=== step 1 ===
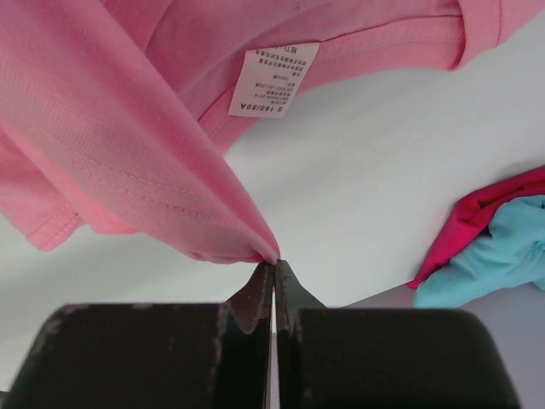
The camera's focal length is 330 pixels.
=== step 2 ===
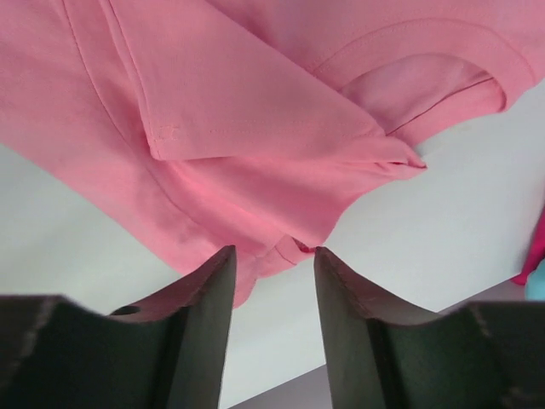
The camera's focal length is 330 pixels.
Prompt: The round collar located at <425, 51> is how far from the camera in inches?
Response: 7.1 inches

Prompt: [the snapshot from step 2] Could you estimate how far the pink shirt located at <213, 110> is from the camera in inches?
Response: 6.6 inches

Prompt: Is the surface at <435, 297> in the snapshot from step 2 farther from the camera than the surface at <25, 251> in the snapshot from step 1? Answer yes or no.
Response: yes

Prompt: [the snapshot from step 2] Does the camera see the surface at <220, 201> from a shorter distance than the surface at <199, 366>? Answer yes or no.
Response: no

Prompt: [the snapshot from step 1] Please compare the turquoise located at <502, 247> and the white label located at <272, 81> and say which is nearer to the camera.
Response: the white label

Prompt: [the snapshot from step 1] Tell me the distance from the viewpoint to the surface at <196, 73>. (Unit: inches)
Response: 5.3 inches

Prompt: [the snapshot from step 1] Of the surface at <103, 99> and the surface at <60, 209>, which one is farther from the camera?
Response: the surface at <60, 209>

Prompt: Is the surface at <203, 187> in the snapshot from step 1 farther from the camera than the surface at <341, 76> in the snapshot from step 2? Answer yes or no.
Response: no

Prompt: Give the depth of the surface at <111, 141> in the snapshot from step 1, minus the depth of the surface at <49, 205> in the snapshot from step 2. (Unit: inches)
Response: -3.3 inches

